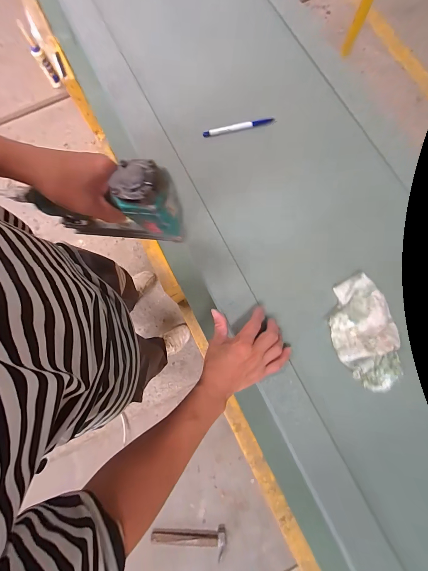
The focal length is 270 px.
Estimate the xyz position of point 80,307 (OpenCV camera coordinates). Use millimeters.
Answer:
(-158, 26, 314)

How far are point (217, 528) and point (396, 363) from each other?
105.4 centimetres

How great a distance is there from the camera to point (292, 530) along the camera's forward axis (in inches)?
21.31

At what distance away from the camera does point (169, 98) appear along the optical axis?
1.134 meters

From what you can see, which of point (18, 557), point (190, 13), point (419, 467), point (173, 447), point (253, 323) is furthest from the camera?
point (190, 13)

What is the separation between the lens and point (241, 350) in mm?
391

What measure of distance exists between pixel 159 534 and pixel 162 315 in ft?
2.803

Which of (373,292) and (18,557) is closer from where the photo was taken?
(18,557)

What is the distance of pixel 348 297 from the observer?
0.451m

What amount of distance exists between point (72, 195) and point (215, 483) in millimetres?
1208

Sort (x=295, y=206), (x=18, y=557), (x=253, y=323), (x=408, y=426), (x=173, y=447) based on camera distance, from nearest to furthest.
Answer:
(x=18, y=557), (x=173, y=447), (x=253, y=323), (x=408, y=426), (x=295, y=206)

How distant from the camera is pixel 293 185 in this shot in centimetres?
65.6

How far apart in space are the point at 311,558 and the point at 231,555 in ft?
2.574

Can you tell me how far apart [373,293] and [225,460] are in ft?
3.279

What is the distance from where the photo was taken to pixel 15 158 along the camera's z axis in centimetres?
27.6

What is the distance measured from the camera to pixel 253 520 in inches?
40.45

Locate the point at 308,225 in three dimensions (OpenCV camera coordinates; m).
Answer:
(0.245, -0.156, 0.690)

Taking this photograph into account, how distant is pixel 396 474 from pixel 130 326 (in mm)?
550

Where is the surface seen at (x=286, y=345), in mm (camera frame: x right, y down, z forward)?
(121, 100, 444)

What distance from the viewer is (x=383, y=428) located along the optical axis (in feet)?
1.819

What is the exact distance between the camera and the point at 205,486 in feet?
3.540

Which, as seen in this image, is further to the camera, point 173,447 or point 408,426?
point 408,426
